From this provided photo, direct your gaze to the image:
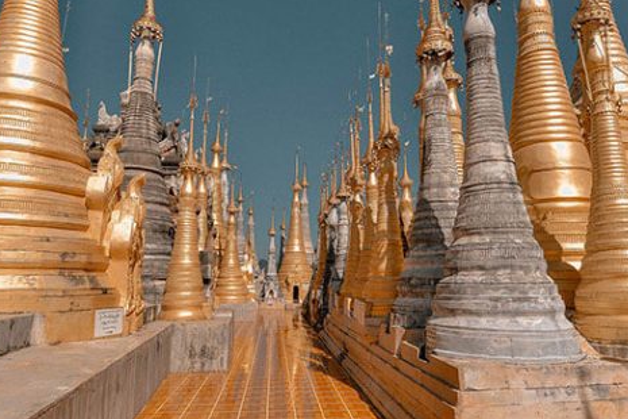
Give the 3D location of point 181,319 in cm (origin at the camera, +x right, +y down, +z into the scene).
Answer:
(-336, 280, 1248)

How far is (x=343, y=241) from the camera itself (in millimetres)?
22779

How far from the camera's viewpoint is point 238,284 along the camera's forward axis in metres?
27.3

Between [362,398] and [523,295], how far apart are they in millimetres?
4624

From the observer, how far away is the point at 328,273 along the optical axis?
2341 centimetres

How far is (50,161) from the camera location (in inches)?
348

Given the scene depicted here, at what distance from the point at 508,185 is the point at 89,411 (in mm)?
6058

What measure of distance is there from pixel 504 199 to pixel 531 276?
45.2 inches

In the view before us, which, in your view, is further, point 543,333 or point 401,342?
point 401,342

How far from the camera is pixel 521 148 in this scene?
1136cm

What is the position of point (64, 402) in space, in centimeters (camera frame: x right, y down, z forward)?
(-230, 177, 456)

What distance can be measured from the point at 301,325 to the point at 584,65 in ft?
59.6

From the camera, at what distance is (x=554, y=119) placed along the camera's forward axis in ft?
36.5

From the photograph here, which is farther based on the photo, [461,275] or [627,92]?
[627,92]

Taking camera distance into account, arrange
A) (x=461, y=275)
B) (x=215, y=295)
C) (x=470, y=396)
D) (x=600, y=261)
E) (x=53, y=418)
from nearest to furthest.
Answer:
(x=53, y=418)
(x=470, y=396)
(x=461, y=275)
(x=600, y=261)
(x=215, y=295)

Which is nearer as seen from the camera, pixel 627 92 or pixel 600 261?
pixel 600 261

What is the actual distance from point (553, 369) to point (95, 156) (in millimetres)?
22699

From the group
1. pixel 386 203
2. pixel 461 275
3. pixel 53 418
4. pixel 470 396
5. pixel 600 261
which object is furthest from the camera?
pixel 386 203

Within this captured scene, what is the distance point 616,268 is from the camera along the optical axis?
7.66 meters

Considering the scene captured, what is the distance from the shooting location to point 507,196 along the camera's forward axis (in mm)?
6892

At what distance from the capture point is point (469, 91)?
777 cm

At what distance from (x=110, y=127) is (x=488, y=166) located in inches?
1146

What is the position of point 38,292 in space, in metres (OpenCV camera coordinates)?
(-4.17, 1.25, 7.45)
